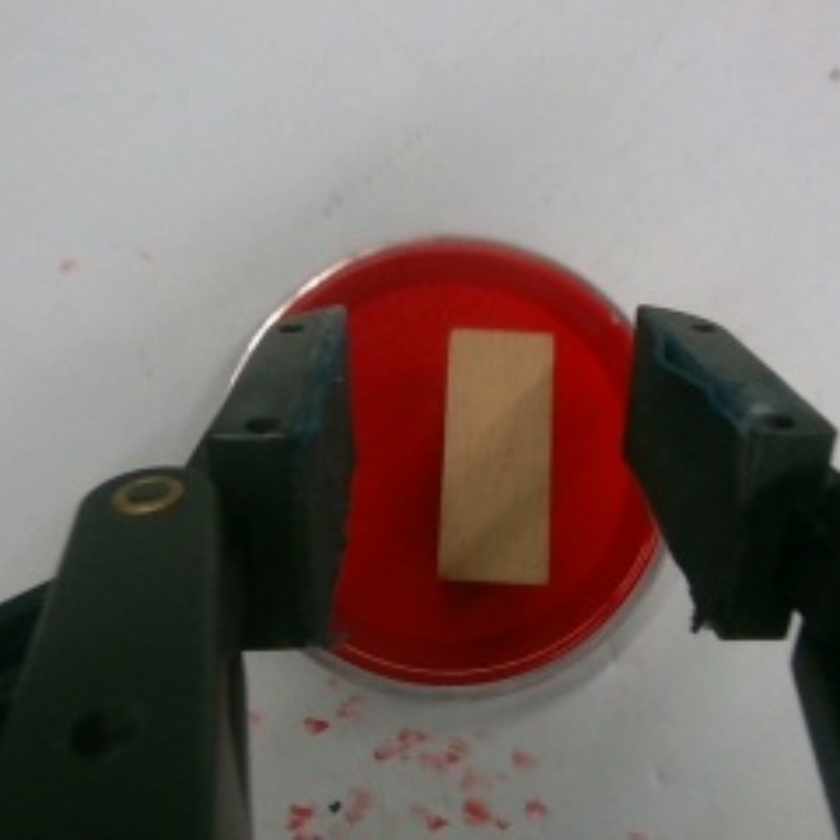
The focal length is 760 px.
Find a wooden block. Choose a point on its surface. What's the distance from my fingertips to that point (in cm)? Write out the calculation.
Where the fingertips would meet: at (485, 387), depth ≈ 10.8 cm
Wooden block: at (498, 362), depth ≈ 10.7 cm
Ahead = object depth - fingertip depth = 10.7 - 10.8 = -0.1 cm
Right of the fingertips ≈ 0.2 cm
Down from the fingertips ≈ -0.4 cm
Distance = sqrt(ahead^2 + right^2 + down^2) = sqrt((-0.1)^2 + 0.2^2 + (-0.4)^2) = 0.5 cm
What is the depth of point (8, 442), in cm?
14.4
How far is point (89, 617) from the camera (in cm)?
5.8
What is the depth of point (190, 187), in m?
0.155
